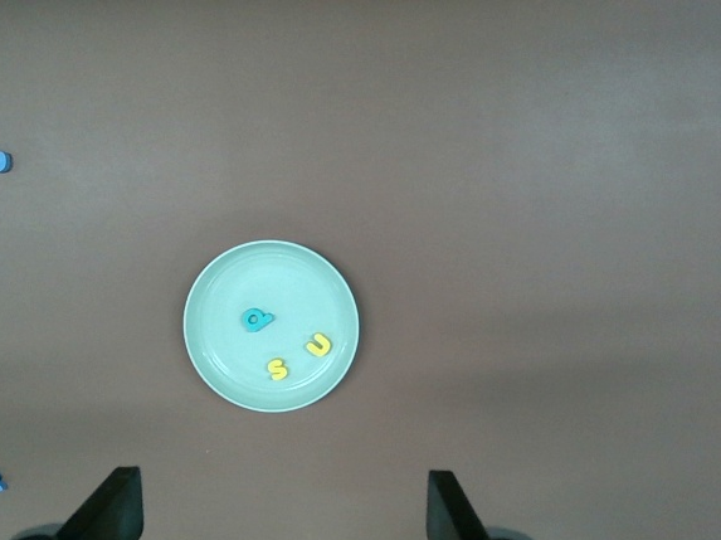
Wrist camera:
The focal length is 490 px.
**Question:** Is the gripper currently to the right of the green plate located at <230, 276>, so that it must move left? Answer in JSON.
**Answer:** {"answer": true}

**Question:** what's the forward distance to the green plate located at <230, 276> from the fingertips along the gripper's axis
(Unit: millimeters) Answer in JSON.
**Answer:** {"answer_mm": 402}

